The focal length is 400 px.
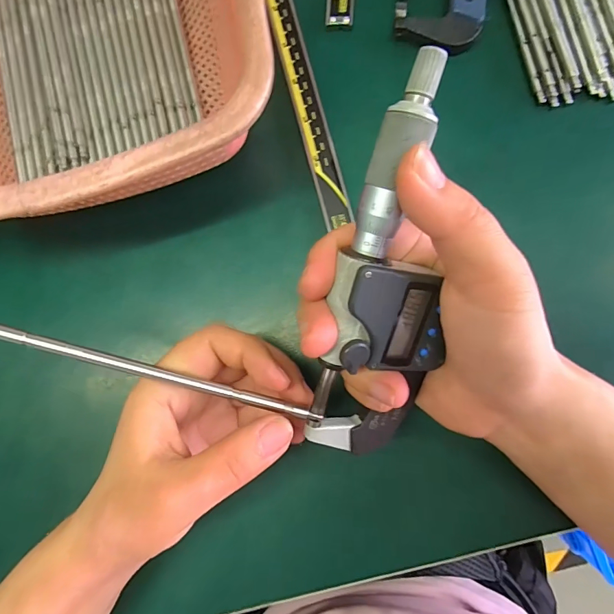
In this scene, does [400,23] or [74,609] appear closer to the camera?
[74,609]

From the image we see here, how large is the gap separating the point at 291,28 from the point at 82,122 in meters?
0.140

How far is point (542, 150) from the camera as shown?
258mm

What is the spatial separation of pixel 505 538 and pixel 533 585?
21.2 centimetres

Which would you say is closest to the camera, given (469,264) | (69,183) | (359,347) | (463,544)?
(469,264)

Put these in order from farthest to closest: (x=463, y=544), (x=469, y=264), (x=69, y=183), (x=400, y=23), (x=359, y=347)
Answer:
(x=400, y=23) > (x=463, y=544) > (x=69, y=183) > (x=359, y=347) > (x=469, y=264)

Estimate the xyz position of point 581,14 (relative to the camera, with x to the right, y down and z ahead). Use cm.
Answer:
(15.4, -16.4, 22.2)

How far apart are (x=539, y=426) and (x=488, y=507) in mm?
84

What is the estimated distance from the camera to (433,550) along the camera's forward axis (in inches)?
8.36

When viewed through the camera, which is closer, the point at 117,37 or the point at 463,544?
the point at 463,544

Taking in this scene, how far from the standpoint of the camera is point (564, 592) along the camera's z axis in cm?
68.9

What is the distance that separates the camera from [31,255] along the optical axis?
0.825 feet

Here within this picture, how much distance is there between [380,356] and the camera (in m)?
0.155

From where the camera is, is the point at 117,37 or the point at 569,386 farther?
the point at 117,37

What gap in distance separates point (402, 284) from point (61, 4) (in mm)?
282

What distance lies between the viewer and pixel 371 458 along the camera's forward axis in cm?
23.2

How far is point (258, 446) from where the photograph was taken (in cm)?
15.9

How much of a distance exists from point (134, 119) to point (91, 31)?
0.066 metres

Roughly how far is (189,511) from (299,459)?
0.098m

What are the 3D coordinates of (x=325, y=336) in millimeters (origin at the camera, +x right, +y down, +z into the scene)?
(7, 11, 149)

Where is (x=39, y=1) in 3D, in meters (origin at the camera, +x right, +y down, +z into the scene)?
(-0.168, -0.191, 0.248)

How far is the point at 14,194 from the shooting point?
17.5cm

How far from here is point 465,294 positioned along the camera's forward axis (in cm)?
13.8
